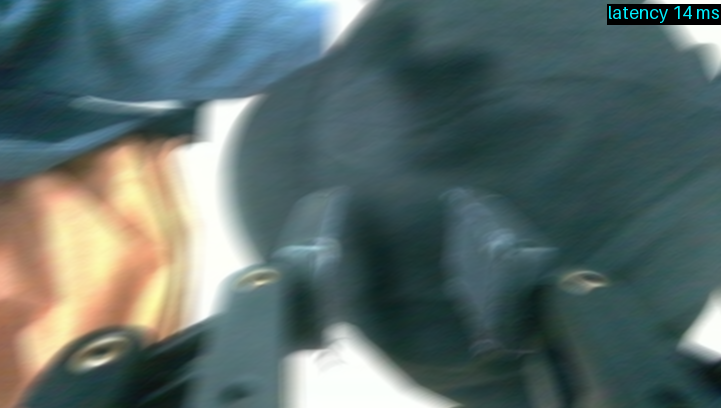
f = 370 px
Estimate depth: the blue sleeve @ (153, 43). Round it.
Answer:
~0.32 metres
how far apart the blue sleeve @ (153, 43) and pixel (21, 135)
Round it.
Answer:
~0.17 metres
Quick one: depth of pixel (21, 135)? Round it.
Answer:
~0.35 metres
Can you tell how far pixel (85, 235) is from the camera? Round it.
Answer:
~0.33 metres
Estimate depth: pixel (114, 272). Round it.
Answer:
~0.33 metres
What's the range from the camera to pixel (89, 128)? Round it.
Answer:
~0.39 metres
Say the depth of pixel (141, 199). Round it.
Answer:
~0.37 metres
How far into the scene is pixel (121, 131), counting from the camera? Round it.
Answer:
~0.38 metres
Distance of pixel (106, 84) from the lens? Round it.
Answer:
~0.34 metres
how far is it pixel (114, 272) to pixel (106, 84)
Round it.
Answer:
~0.17 metres
